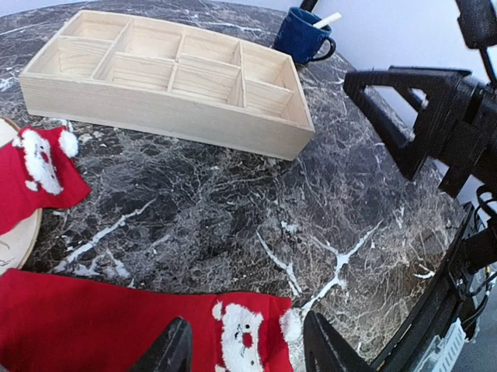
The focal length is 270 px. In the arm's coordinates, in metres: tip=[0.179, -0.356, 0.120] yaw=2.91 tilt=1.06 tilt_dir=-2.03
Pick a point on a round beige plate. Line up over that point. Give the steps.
Round beige plate: at (18, 242)
Going straight down, the gripper lands at: (191, 335)
Gap right in the image ≈ -0.142 m
Gap up in the image ≈ 0.043 m
Image right, in the arm's axes = (cos(yaw), sin(yaw)) = (cos(2.91), sin(2.91)) = (-0.973, 0.230)
Image up, in the arm's axes = (-sin(yaw), cos(yaw)) = (-0.230, -0.973)
Move = gap right * image right + gap up * image up = -0.142 * (-0.973, 0.230) + 0.043 * (-0.230, -0.973) = (0.128, -0.074) m
Target = tip + move = (0.179, -0.356) + (0.128, -0.074) = (0.307, -0.430) m
Length of the move = sqrt(0.128^2 + (-0.074)^2) = 0.148 m
Lined up already (within 0.02 m)? 0.148 >= 0.02, so no
